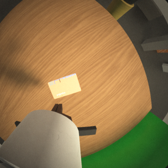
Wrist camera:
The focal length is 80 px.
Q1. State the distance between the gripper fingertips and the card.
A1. 9.1 centimetres

